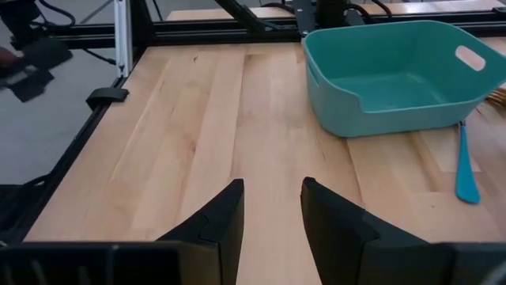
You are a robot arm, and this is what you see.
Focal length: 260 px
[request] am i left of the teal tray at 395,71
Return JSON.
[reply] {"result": true}
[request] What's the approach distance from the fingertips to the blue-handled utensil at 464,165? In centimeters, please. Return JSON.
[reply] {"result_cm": 15.6}
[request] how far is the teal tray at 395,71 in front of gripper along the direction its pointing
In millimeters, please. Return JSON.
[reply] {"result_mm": 306}
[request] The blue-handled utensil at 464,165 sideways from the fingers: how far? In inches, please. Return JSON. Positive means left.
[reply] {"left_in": -8.7}
